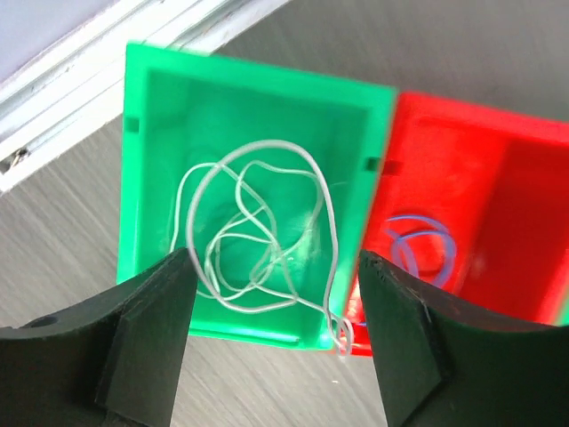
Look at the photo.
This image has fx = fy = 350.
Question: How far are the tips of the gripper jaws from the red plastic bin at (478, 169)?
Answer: 0.173m in a straight line.

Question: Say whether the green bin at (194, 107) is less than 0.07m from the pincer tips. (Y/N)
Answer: N.

